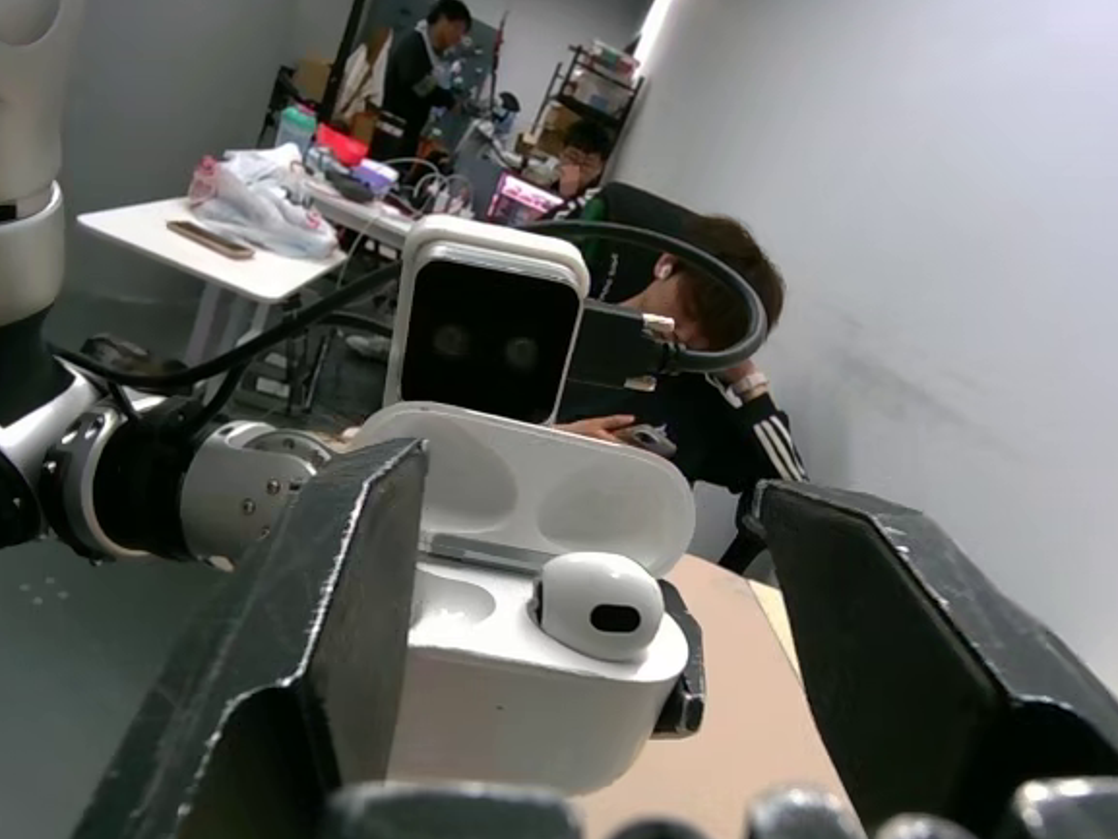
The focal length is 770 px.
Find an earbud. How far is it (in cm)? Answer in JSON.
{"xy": [595, 599], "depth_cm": 12.5}
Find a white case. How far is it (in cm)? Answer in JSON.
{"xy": [504, 706], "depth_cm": 12.2}
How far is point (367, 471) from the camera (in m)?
0.08
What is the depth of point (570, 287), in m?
0.18
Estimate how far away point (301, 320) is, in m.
0.26
